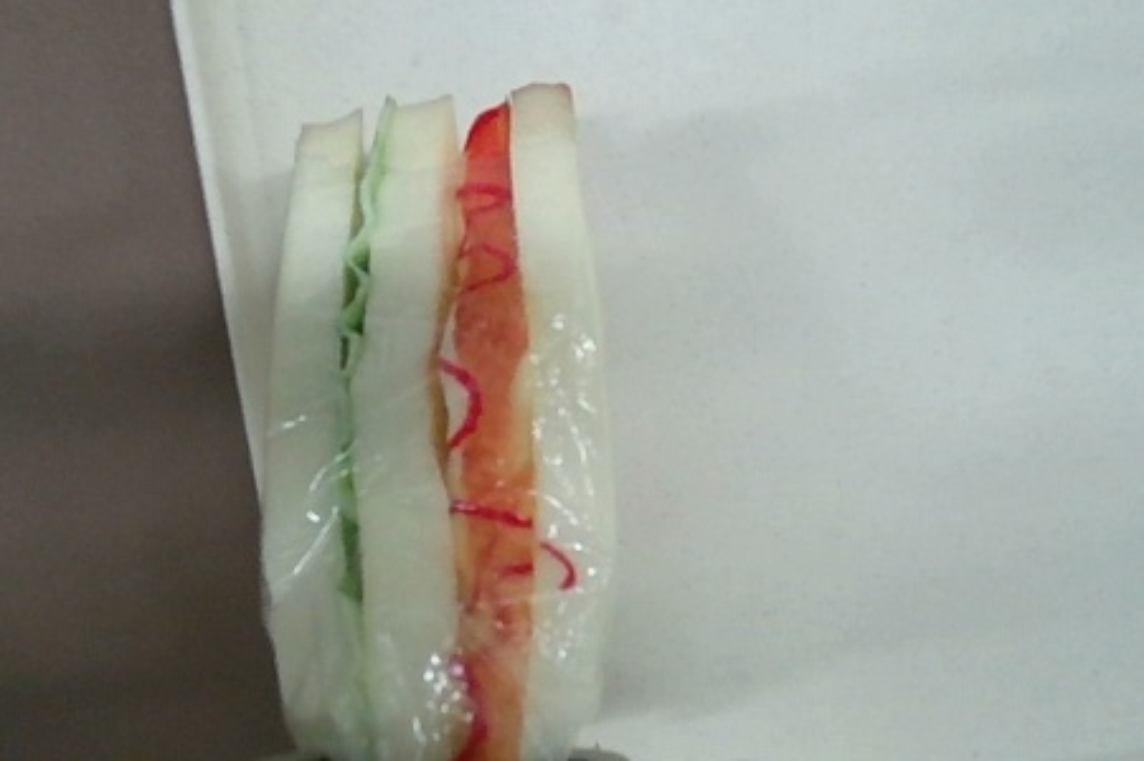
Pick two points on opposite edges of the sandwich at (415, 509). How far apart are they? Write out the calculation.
True size ≈ 4.4 cm
Opposite edges: (266, 516), (613, 500)
Apparent size = √((613 - 266)² + (516 - 500)²) = 347 px
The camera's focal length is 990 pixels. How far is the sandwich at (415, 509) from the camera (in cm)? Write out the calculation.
Distance = focal length · true size / apparent size = 990 · 4.4 / 347 = 12.6 cm
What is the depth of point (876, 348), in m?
0.243
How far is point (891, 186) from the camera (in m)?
0.237
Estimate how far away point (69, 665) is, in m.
0.244
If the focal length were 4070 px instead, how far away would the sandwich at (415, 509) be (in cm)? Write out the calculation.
Distance = focal length · true size / apparent size = 4070 · 4.4 / 347 = 51.6 cm
